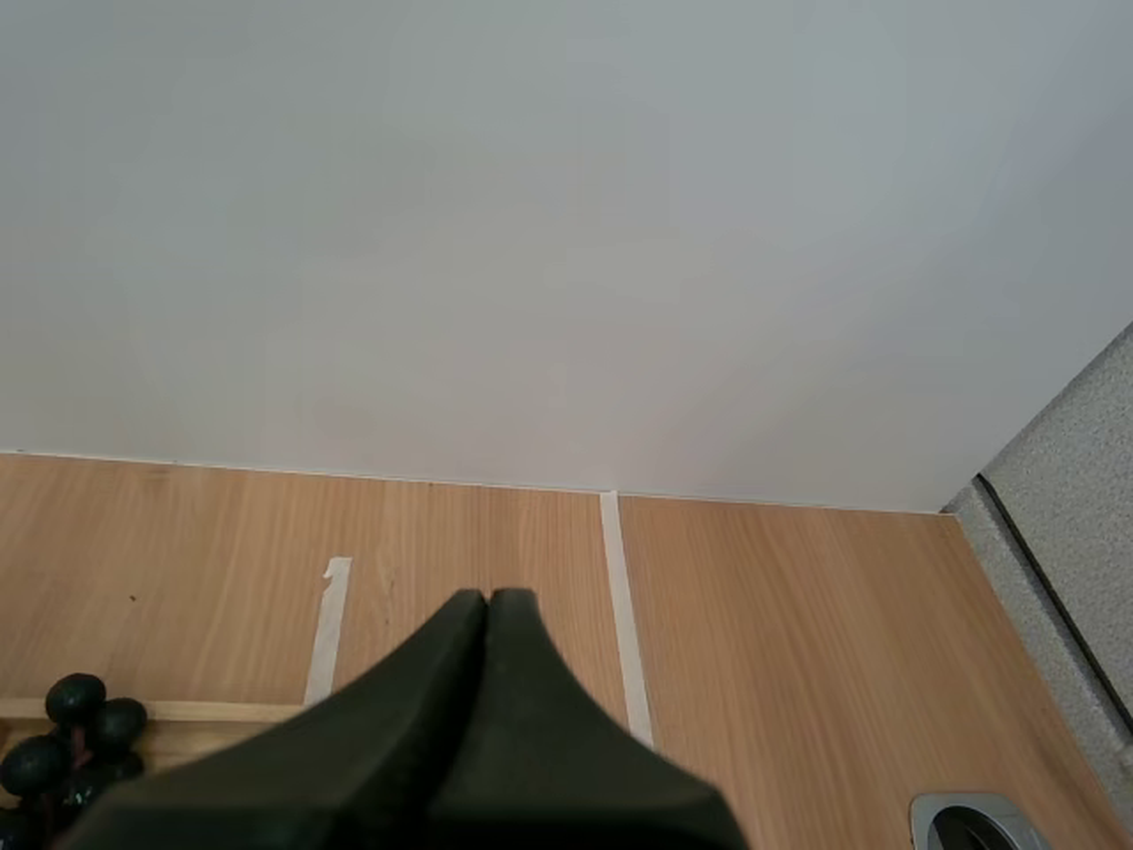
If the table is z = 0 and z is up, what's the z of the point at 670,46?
27.5 cm.
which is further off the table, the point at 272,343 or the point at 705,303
The point at 705,303.
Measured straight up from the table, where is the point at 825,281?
18.2 cm.
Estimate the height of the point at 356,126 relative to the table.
22.5 cm.
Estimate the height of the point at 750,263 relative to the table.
18.7 cm.
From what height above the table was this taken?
35.8 cm.
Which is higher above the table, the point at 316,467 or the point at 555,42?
The point at 555,42.
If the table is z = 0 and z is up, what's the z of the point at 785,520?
0.0 cm.
